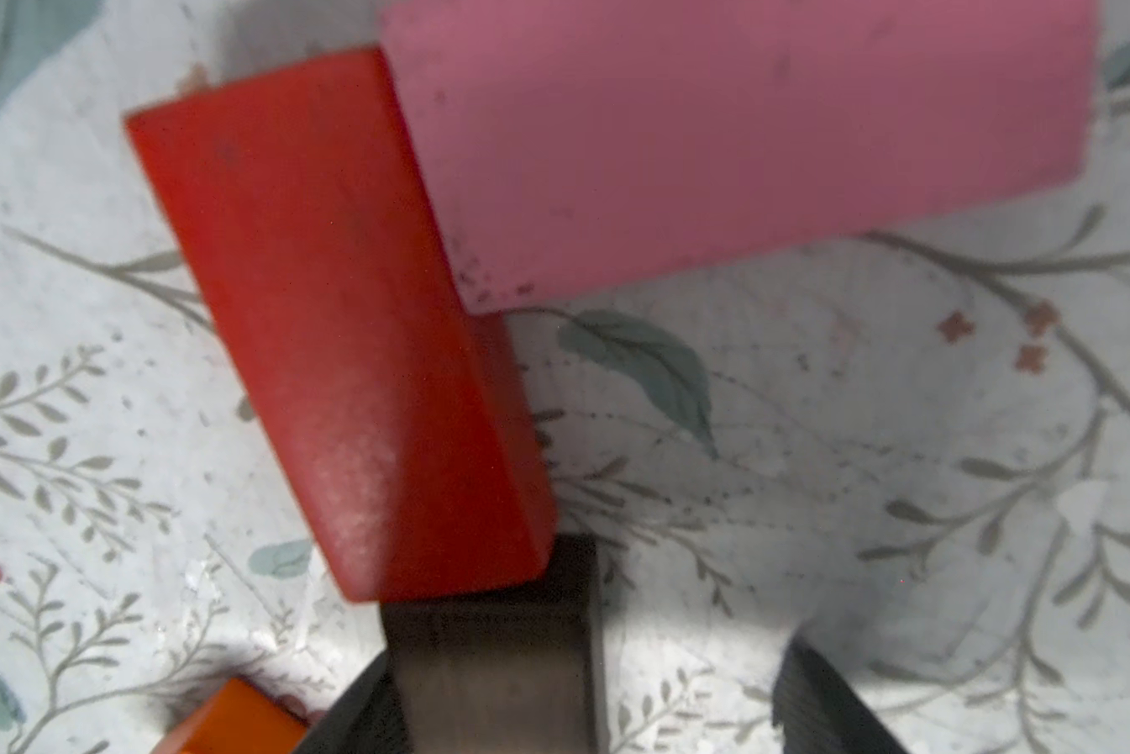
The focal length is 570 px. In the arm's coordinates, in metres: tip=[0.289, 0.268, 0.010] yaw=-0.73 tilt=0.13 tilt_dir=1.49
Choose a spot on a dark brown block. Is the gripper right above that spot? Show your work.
Dark brown block: at (512, 727)
Going straight down, the gripper lands at: (609, 681)
Error right in the image ~ -0.013 m
Error up in the image ~ 0.004 m
Image right, in the arm's axes = (cos(yaw), sin(yaw)) = (cos(-0.73), sin(-0.73)) = (0.745, -0.667)
Image up, in the arm's axes = (-sin(yaw), cos(yaw)) = (0.667, 0.745)
Move = error right * image right + error up * image up = -0.013 * (0.745, -0.667) + 0.004 * (0.667, 0.745) = (-0.007, 0.012) m
New position = tip + move = (0.289, 0.268) + (-0.007, 0.012) = (0.282, 0.280) m
Length of the move = sqrt((-0.007)**2 + 0.012**2) = 0.014 m
Lined up (within 0.02 m)? 0.014 < 0.02, so yes
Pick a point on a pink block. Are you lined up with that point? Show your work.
Pink block: at (748, 91)
Going straight down, the gripper lands at: (609, 681)
Error right in the image ~ 0.012 m
Error up in the image ~ 0.084 m
Image right, in the arm's axes = (cos(yaw), sin(yaw)) = (cos(-0.73), sin(-0.73)) = (0.745, -0.667)
Image up, in the arm's axes = (-sin(yaw), cos(yaw)) = (0.667, 0.745)
Move = error right * image right + error up * image up = 0.012 * (0.745, -0.667) + 0.084 * (0.667, 0.745) = (0.065, 0.055) m
New position = tip + move = (0.289, 0.268) + (0.065, 0.055) = (0.354, 0.323) m
Length of the move = sqrt(0.065**2 + 0.055**2) = 0.085 m
Lined up (within 0.02 m)? 0.085 >= 0.02, so no
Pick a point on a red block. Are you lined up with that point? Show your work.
Red block: at (346, 326)
Going straight down, the gripper lands at: (609, 681)
Error right in the image ~ -0.028 m
Error up in the image ~ 0.062 m
Image right, in the arm's axes = (cos(yaw), sin(yaw)) = (cos(-0.73), sin(-0.73)) = (0.745, -0.667)
Image up, in the arm's axes = (-sin(yaw), cos(yaw)) = (0.667, 0.745)
Move = error right * image right + error up * image up = -0.028 * (0.745, -0.667) + 0.062 * (0.667, 0.745) = (0.020, 0.065) m
New position = tip + move = (0.289, 0.268) + (0.020, 0.065) = (0.309, 0.333) m
Length of the move = sqrt(0.020**2 + 0.065**2) = 0.068 m
Lined up (within 0.02 m)? 0.068 >= 0.02, so no
